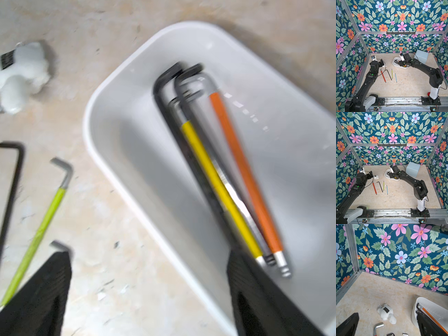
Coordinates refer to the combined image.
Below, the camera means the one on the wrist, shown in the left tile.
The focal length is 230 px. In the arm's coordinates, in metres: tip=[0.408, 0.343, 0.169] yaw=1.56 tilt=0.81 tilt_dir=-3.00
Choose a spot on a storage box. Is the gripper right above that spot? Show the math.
Storage box: pixel (108, 85)
Going straight down, the gripper lands at: (156, 245)
Offset right in the picture ≈ -0.042 m
Offset up in the picture ≈ 0.130 m
Picture right, in the arm's axes = (cos(yaw), sin(yaw)) = (cos(1.56), sin(1.56)) = (0.011, 1.000)
Picture up, in the arm's axes = (-sin(yaw), cos(yaw)) = (-1.000, 0.011)
Move = offset right · picture right + offset up · picture up = -0.042 · (0.011, 1.000) + 0.130 · (-1.000, 0.011) = (-0.130, -0.041) m
New position = tip + move = (0.408, 0.343) + (-0.130, -0.041) = (0.278, 0.302) m
Length of the move = √((-0.130)² + (-0.041)²) = 0.136 m
Lined up (within 0.02 m)? 0.136 ≥ 0.02, so no
